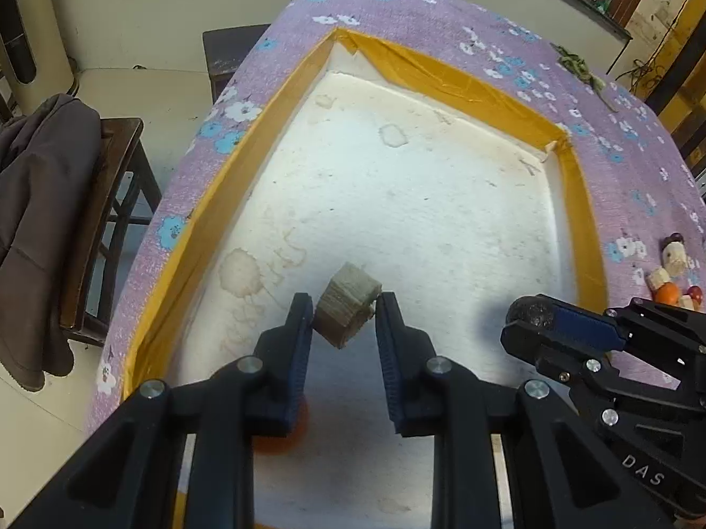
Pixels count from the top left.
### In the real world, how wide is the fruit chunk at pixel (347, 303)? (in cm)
2

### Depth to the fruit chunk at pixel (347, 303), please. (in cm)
11

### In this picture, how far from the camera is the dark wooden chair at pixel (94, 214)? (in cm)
43

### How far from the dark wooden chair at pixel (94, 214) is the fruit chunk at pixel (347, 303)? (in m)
0.53

